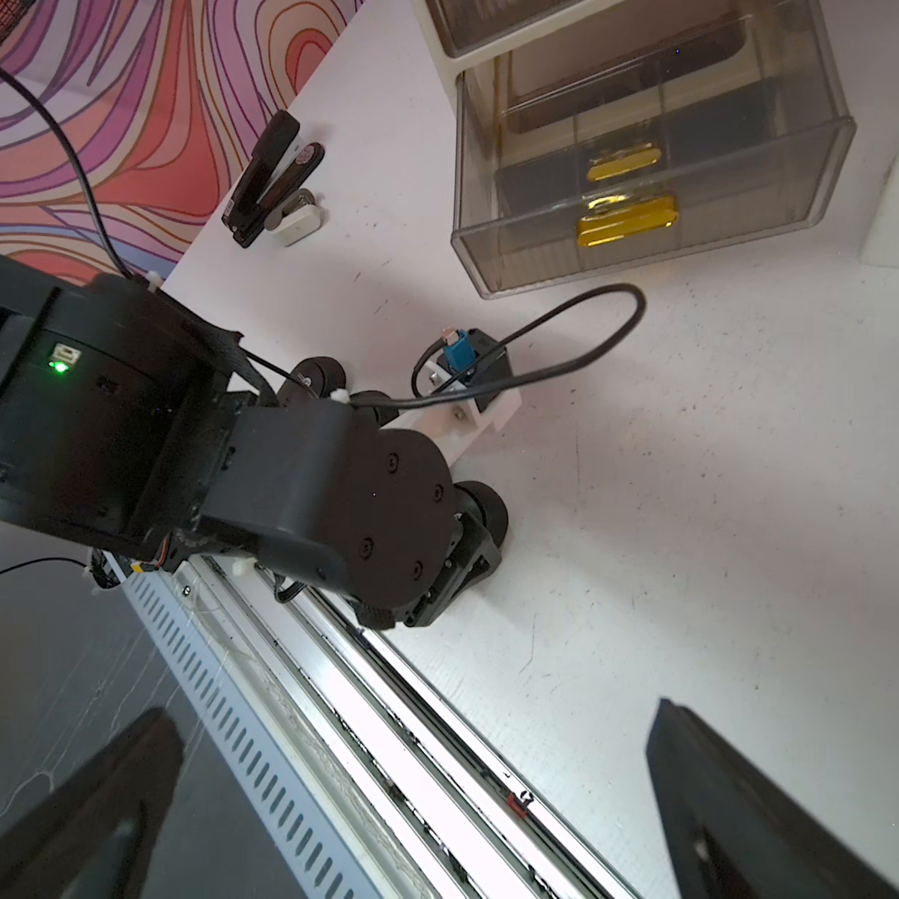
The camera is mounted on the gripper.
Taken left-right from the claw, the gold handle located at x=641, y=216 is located 12 cm right.
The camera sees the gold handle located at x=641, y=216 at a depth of 27 cm.
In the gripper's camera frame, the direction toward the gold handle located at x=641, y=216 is up.
